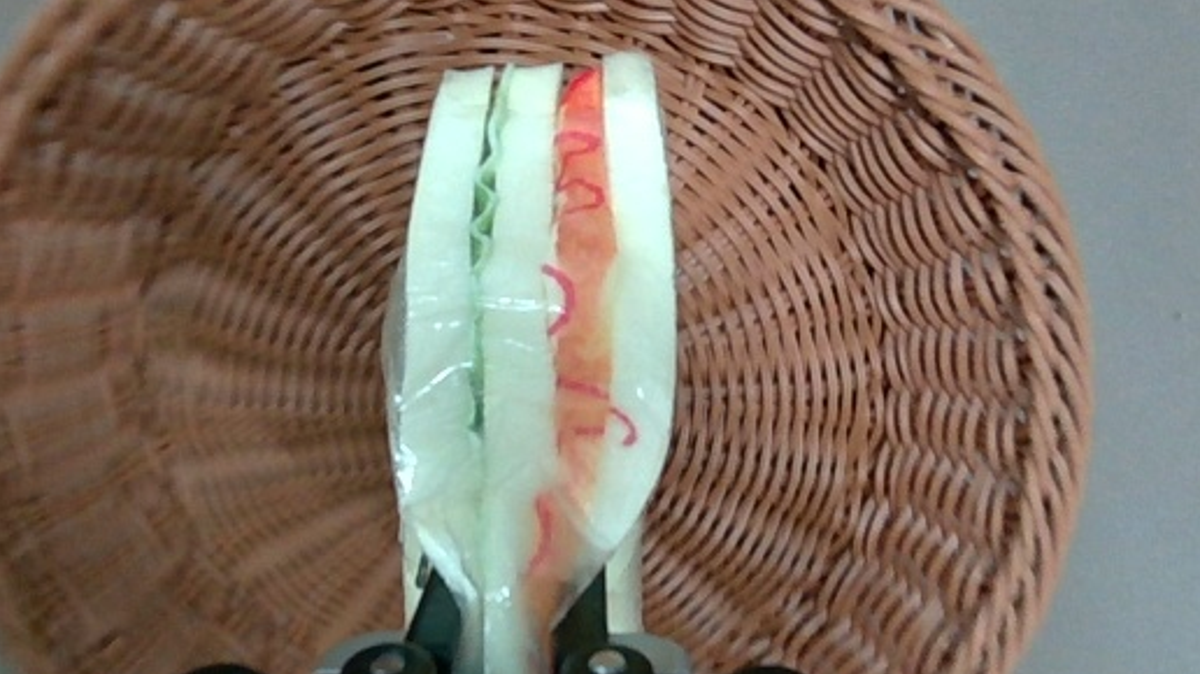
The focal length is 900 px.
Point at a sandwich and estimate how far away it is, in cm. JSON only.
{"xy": [533, 345], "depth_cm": 14.8}
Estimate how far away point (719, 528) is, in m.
0.270
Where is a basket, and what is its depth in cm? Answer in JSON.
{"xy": [863, 298], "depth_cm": 25.9}
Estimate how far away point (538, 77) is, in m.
0.173
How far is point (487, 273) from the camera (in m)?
0.152
